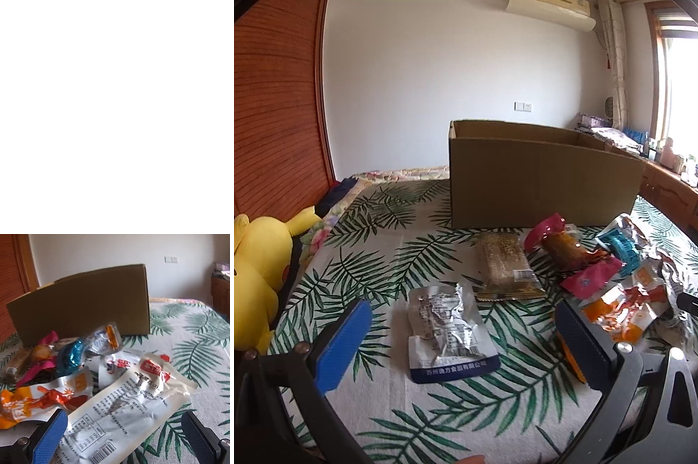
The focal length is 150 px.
How far would I have to move to get from the white pouch at pixel (126, 421) to the surface at (229, 297) in a straight line? I need it in millimetres. No need to be exact.
Answer: 1858 millimeters
Does the surface at (110, 309) or the white pouch at pixel (126, 421) sit farther from the camera?
Answer: The surface at (110, 309)
In three-dimensional space, how far apart are the surface at (117, 260) and the surface at (122, 283)? I need it in millimetres. No need to be exact.
Answer: 1874 millimeters
